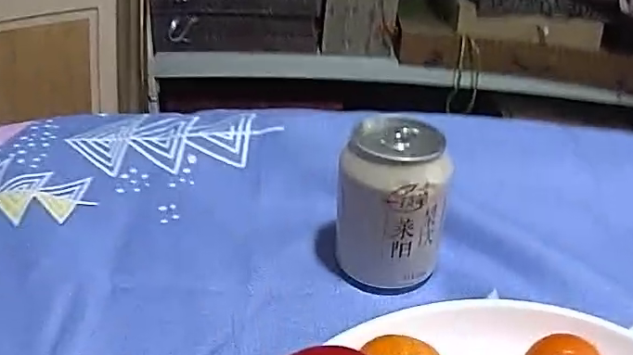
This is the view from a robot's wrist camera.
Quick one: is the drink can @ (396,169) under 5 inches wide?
yes
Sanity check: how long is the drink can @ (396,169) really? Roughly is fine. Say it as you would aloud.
four inches
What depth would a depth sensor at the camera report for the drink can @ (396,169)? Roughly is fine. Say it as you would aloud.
twelve inches
